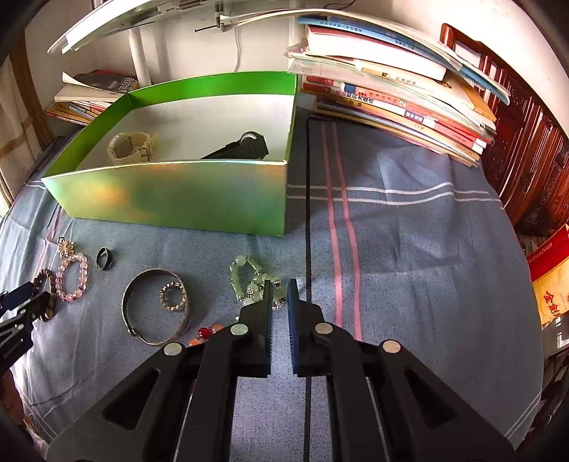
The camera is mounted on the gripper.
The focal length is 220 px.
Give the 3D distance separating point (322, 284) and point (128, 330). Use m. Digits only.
0.149
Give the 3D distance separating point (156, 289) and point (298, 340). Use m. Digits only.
0.123
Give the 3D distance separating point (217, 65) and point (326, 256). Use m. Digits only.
0.496
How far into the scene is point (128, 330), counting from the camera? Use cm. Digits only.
12.1
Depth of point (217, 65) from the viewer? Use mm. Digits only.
384
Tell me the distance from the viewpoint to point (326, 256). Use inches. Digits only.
6.2
